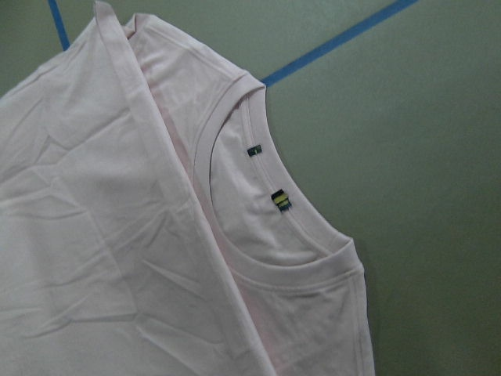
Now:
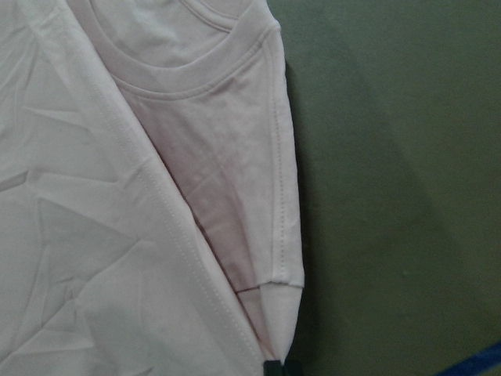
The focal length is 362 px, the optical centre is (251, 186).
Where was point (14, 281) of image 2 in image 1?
out of view
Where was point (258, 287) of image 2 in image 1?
out of view
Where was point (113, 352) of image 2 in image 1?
out of view
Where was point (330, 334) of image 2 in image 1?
out of view
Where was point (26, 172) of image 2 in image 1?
[136, 315]
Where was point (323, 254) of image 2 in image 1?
out of view
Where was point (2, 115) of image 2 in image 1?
[125, 263]
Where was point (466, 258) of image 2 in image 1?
out of view
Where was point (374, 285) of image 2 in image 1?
out of view
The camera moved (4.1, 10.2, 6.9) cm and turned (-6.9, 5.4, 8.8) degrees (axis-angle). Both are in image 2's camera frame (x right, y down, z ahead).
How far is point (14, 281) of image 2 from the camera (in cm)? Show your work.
Match in image 1: out of view, so can't triangulate
Estimated depth ≈ 25.2 cm
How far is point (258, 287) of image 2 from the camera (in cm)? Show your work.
Match in image 1: out of view, so can't triangulate
Estimated depth ≈ 18.9 cm
